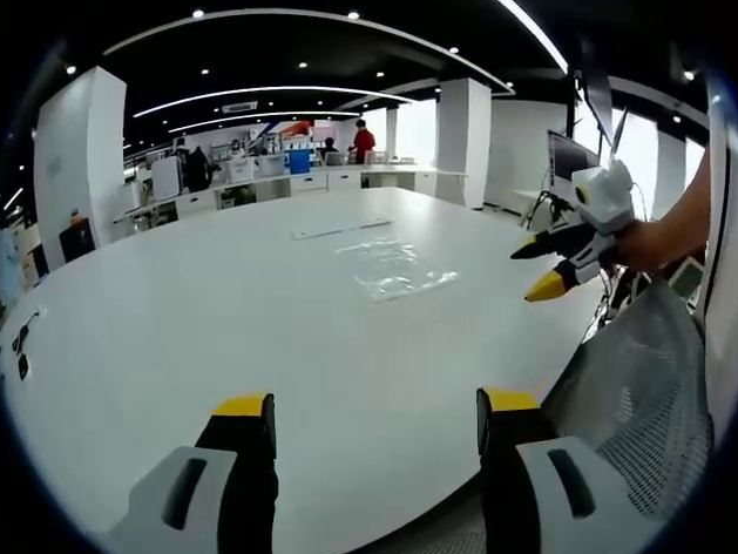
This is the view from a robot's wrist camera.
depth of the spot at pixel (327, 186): 2553 mm
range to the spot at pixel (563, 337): 273 mm
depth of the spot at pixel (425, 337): 294 mm
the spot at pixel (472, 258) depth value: 506 mm
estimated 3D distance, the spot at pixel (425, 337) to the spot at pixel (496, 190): 5115 mm
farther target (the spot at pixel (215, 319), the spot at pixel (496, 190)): the spot at pixel (496, 190)
